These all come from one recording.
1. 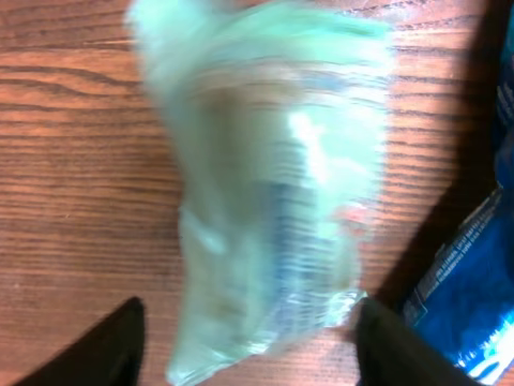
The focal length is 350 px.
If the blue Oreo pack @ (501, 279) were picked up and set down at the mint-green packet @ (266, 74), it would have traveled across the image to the left.
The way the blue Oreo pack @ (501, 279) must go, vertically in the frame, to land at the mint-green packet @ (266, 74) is up.
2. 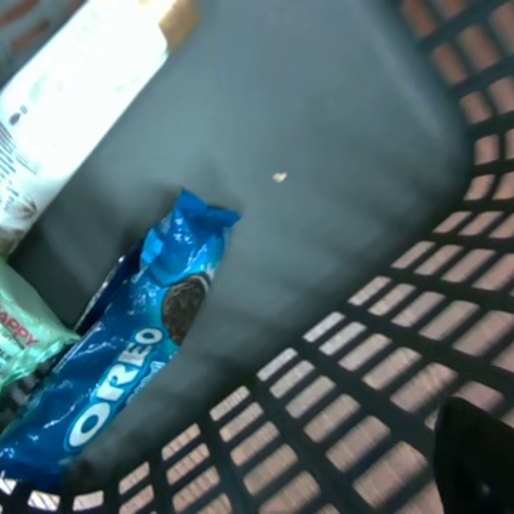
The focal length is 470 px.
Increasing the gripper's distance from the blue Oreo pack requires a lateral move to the right.
